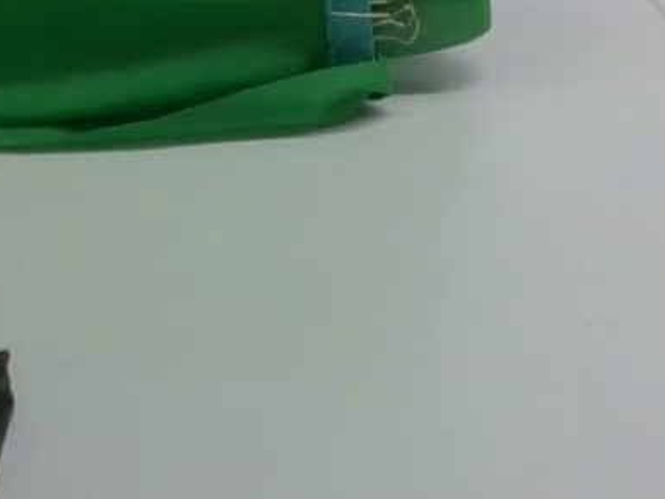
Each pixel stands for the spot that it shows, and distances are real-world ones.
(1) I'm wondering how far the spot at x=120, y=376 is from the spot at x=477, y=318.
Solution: 125 mm.
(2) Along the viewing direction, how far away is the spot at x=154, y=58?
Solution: 674 mm.
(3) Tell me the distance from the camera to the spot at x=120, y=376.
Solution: 499 mm.
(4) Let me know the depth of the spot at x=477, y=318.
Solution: 535 mm.
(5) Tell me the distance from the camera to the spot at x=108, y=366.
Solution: 503 mm.
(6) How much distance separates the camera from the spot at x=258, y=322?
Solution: 531 mm.
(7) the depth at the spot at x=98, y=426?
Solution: 472 mm.
